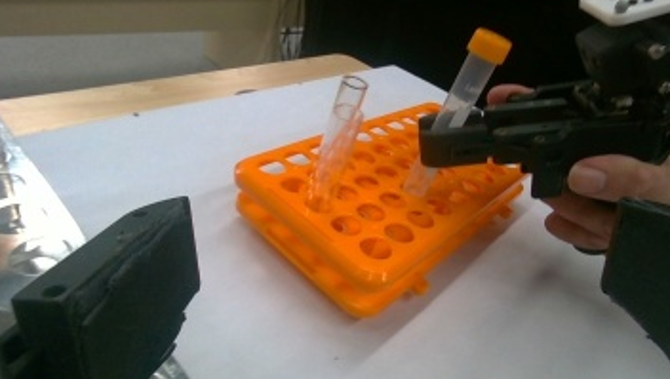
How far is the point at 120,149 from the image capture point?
0.333 meters

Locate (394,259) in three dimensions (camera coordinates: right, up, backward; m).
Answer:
(0.033, -0.038, -0.220)

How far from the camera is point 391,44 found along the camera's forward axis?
1.396 metres

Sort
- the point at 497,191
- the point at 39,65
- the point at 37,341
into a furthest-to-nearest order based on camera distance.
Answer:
1. the point at 39,65
2. the point at 497,191
3. the point at 37,341

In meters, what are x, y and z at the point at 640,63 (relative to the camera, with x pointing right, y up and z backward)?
(0.155, 0.064, -0.202)

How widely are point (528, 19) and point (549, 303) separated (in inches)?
38.73

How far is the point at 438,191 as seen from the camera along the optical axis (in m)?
0.284

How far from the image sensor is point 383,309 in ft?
0.772

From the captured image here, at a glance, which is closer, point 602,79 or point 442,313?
point 602,79

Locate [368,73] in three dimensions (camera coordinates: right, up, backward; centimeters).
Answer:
(4.8, 16.3, -58.7)

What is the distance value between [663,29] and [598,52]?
0.093 ft

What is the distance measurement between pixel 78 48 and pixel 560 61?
204.5 centimetres

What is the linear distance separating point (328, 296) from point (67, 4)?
151.2 cm

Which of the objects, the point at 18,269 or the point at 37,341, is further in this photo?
the point at 18,269

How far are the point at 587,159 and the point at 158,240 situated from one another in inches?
8.69

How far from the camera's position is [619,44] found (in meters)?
0.205

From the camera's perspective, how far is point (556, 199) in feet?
0.822

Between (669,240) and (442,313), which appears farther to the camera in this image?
(442,313)

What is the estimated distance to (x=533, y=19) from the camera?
1037 millimetres

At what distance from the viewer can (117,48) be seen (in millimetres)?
2092

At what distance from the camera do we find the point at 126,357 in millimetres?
67

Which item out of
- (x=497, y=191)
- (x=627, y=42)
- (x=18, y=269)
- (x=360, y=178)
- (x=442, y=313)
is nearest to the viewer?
(x=18, y=269)

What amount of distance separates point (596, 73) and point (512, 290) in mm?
154
